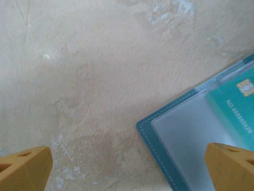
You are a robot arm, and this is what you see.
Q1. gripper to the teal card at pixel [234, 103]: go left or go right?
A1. Right.

